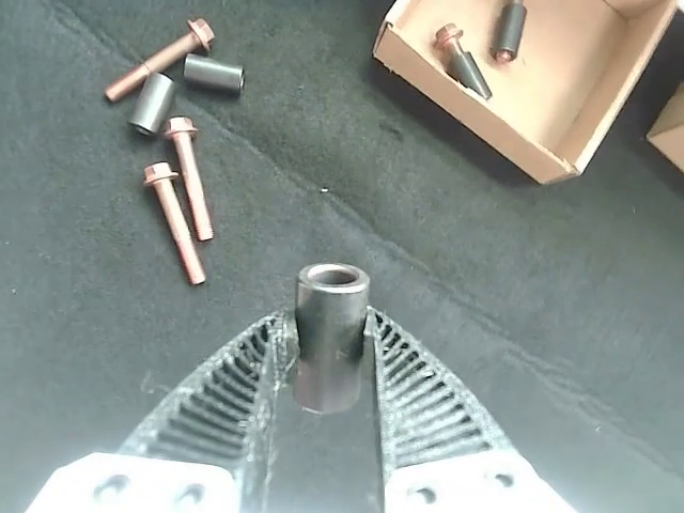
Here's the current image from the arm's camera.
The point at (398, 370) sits 10.6 centimeters from the camera.
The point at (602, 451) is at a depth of 33.7 centimeters.
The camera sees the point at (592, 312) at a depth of 34.8 centimeters.
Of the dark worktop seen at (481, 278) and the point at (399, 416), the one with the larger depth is the dark worktop seen at (481, 278).
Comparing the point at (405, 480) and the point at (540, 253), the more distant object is the point at (540, 253).
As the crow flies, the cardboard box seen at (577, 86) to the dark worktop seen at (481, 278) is 15.8 centimeters.
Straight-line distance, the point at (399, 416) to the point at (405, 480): 1.7 centimeters.
